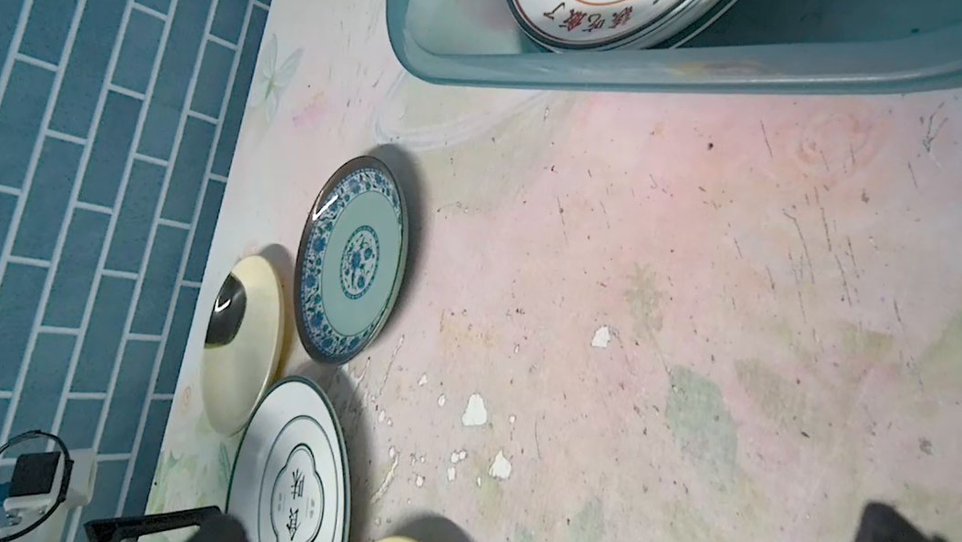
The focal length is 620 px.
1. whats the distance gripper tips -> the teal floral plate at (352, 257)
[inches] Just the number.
16.5
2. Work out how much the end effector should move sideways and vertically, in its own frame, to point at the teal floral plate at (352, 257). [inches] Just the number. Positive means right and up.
[-5.7, -7.1]
